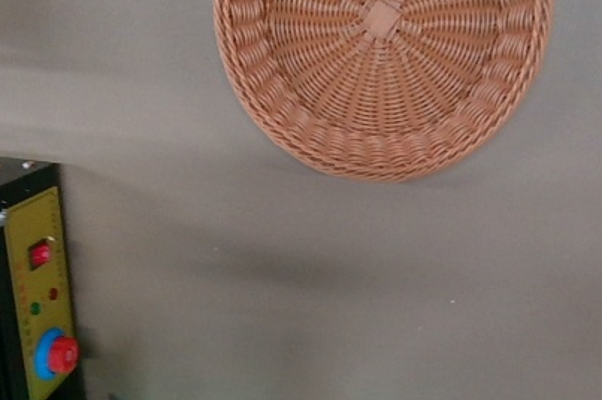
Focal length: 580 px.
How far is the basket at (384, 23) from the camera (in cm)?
51.6
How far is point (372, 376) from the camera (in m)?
0.701
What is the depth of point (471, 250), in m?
0.631
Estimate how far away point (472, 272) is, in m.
0.641
